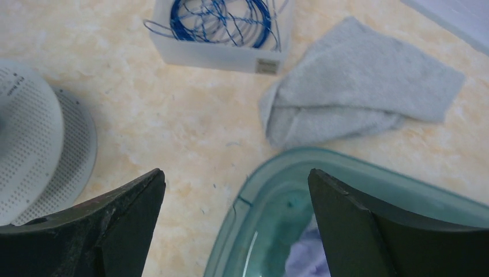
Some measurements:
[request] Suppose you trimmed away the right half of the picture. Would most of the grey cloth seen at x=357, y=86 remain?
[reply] no
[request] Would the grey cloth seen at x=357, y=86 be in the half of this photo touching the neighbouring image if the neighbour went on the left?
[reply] no
